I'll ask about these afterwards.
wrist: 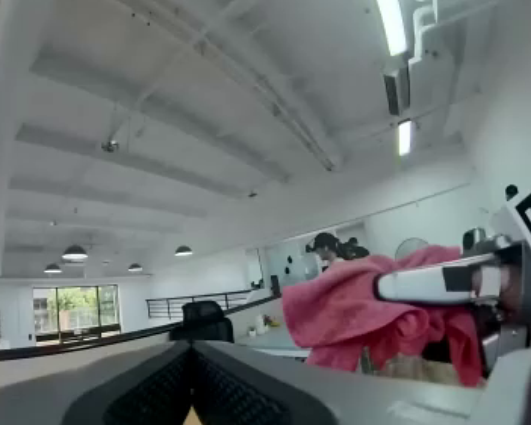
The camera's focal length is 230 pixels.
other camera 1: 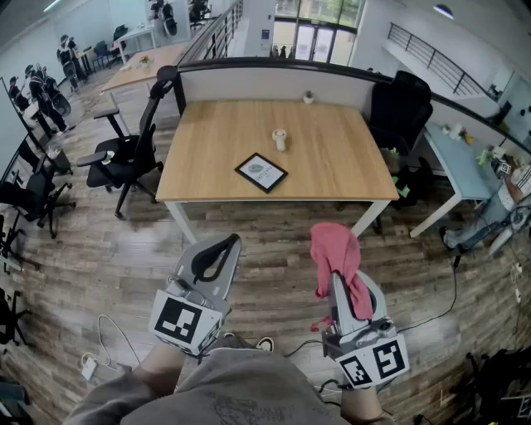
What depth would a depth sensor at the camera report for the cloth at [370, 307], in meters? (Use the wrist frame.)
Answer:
0.19 m
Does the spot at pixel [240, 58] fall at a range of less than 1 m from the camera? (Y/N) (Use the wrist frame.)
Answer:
N
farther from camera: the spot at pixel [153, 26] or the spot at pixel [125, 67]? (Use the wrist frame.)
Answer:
the spot at pixel [125, 67]
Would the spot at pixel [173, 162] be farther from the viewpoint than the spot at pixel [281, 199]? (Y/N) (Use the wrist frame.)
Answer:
N
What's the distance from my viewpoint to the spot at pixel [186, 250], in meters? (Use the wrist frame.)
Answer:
6.02 m
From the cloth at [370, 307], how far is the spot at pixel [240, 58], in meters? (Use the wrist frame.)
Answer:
2.75 m
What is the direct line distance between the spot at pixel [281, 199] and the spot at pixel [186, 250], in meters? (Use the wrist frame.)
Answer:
3.01 m
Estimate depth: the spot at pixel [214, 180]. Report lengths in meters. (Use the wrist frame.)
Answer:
5.66 m
